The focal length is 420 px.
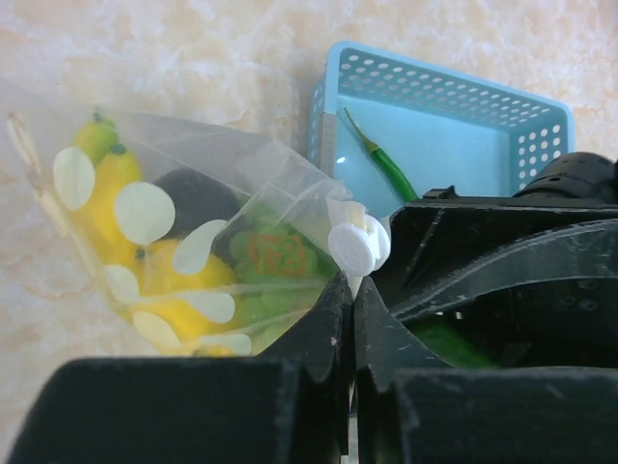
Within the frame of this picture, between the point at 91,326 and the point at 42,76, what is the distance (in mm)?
200

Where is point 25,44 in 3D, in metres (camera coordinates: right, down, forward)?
(-0.220, -0.146, 0.346)

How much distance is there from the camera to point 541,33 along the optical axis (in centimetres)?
54.3

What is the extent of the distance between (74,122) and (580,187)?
367 millimetres

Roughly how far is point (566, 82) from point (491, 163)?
19.9 centimetres

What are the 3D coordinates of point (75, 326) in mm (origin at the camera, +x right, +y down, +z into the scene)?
(-181, 74, 344)

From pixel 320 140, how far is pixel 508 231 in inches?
8.13

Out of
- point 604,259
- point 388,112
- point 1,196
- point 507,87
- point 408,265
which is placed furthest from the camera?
point 388,112

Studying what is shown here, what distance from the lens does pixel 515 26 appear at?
0.53 m

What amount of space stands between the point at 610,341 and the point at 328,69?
0.27 metres

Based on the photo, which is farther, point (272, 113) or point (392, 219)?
point (272, 113)

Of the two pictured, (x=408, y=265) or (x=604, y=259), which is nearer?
(x=604, y=259)

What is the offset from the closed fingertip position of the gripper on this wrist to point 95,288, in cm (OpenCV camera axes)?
(-18.5, 2.6, 20.2)

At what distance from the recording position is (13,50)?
343 mm

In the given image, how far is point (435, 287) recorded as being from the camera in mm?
155

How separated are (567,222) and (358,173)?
29.6 cm

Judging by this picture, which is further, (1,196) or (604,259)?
(1,196)

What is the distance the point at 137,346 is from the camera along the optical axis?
0.36 m

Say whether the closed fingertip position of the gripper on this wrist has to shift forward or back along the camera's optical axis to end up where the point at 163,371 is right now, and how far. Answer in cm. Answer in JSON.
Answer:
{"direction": "back", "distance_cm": 11.3}

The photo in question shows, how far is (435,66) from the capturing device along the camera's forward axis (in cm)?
37.2

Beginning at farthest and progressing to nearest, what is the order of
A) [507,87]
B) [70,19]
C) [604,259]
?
[507,87]
[70,19]
[604,259]

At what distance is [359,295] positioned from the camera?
121 mm

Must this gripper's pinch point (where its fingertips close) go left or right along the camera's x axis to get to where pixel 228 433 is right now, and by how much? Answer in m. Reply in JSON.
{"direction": "left", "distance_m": 0.021}

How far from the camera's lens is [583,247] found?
0.454 feet

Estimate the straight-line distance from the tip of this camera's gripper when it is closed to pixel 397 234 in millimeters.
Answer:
48

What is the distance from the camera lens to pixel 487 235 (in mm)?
165

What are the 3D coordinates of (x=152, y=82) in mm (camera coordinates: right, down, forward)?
(-135, -129, 375)
